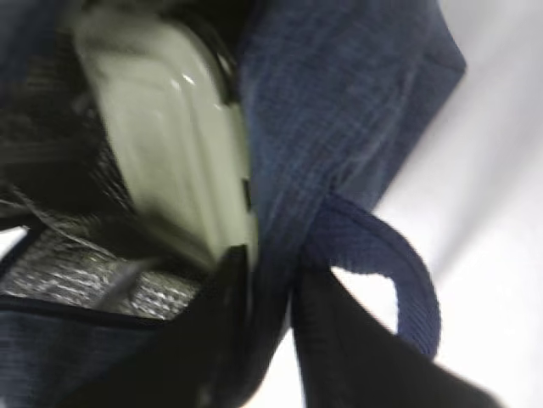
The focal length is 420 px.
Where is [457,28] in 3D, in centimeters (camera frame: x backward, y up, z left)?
(-24.1, 9.2, -10.6)

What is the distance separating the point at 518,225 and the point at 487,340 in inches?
2.72

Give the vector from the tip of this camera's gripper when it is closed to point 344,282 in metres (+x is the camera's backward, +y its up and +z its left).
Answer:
(-0.151, -0.036, -0.048)

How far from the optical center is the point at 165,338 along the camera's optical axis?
74mm

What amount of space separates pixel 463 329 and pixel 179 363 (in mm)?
229

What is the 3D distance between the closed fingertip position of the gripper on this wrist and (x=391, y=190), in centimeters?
15.9

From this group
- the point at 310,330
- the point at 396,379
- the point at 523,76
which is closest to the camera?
the point at 396,379

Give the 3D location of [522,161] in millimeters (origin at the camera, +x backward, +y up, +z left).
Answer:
(-235, 15, -139)

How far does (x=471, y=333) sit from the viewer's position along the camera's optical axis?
24.7cm

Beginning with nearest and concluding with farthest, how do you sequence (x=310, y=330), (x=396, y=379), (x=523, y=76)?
(x=396, y=379)
(x=310, y=330)
(x=523, y=76)

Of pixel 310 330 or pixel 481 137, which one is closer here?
pixel 310 330

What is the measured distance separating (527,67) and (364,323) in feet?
0.709

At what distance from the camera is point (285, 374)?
0.287 m

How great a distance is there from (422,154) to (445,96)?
35 mm

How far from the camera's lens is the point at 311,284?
9.5 cm

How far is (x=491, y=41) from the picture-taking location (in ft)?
0.777

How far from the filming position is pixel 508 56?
0.234 metres

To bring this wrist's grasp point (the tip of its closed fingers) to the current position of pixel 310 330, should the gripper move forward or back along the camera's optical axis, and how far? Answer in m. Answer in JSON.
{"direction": "back", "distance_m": 0.034}

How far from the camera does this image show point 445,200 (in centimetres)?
25.0

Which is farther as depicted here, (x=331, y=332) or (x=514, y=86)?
(x=514, y=86)

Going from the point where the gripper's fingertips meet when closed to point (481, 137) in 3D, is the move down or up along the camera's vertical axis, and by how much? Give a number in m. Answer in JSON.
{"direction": "up", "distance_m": 0.055}

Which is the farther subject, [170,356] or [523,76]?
[523,76]

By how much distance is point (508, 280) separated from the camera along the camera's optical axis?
240 mm

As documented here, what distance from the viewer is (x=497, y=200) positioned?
24.0 cm

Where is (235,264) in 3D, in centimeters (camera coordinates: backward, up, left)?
(-10.3, -1.9, 0.9)

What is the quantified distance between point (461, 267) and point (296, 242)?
0.176 metres

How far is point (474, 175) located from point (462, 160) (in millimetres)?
11
